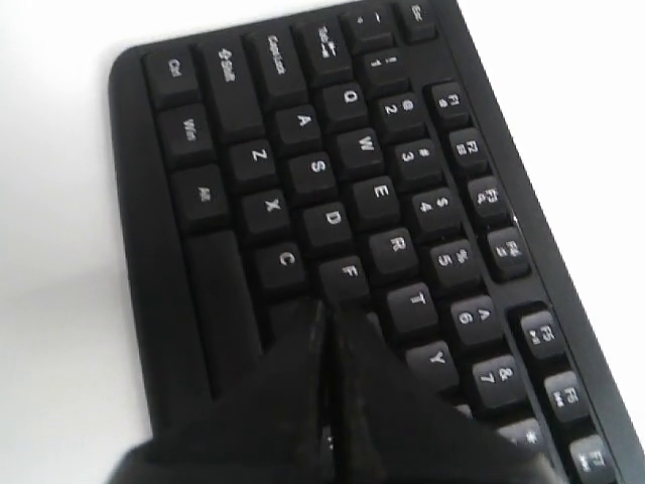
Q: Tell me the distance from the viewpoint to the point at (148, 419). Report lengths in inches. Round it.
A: 6 inches.
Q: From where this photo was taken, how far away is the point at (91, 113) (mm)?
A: 193 millimetres.
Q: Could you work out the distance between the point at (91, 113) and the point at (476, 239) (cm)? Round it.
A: 15 centimetres.
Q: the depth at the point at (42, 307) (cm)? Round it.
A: 17 centimetres.
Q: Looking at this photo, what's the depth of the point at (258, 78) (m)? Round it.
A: 0.18 metres.
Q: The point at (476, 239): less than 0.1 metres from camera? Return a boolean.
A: False
